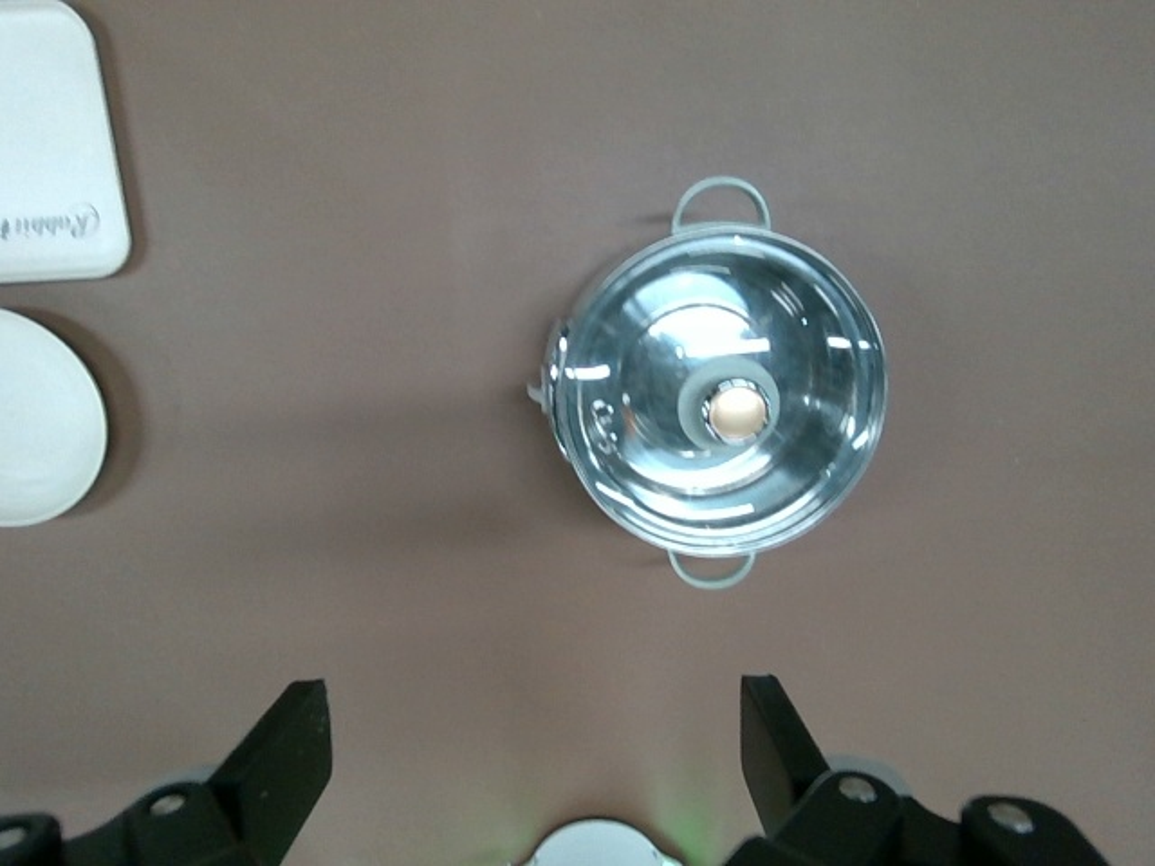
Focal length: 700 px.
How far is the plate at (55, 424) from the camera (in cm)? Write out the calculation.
True size ≈ 16.8 cm
Edge pixels: (54, 336), (54, 516)
Size in the image = 516 - 336 = 180 px
Depth = focal length × true size / size in the image = 700 × 16.8 / 180 = 65.3 cm
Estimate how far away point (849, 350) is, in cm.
52.6
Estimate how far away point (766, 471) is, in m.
0.581
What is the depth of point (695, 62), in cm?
58.4
